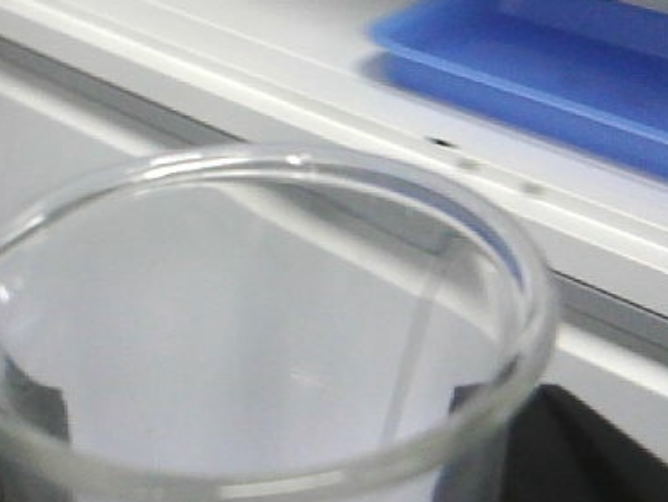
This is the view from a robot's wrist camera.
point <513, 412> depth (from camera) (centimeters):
9.5
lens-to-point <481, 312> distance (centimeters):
11.1
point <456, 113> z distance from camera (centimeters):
58.1
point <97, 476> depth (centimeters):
8.3
